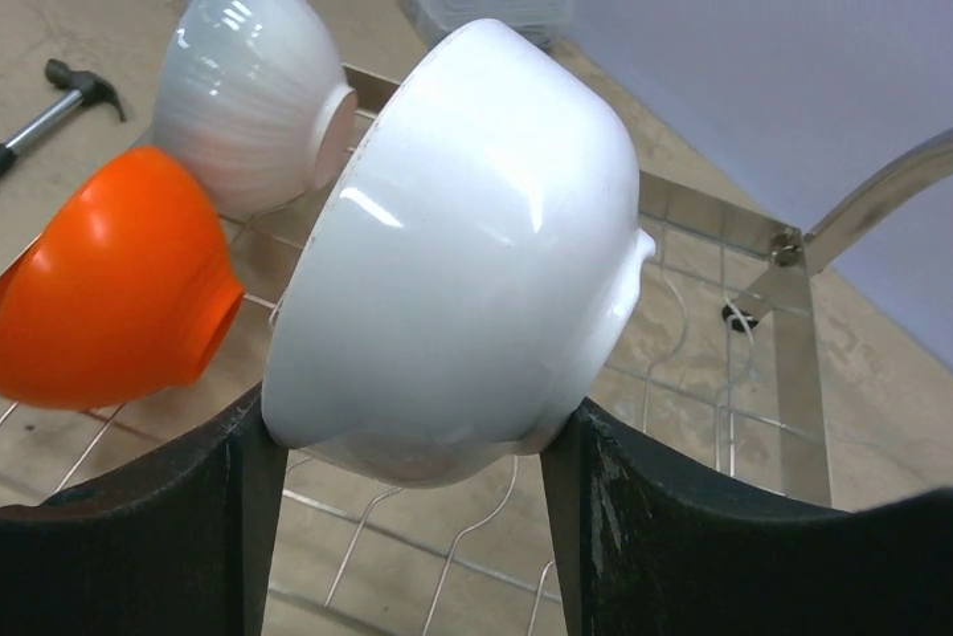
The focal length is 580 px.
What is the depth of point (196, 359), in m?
0.231
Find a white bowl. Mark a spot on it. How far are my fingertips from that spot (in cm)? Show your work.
Where the fingertips would meet: pixel (414, 386), depth ≈ 15.0 cm
White bowl: pixel (458, 301), depth ≈ 9.3 cm
Ahead = object depth − fingertip depth = 9.3 − 15.0 = -5.7 cm
Right of the fingertips ≈ 0.8 cm
Down from the fingertips ≈ -1.9 cm
Distance = √(ahead² + right² + down²) = √((-5.7)² + 0.8² + (-1.9)²) = 6.1 cm
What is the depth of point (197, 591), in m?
0.081
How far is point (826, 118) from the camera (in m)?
0.428
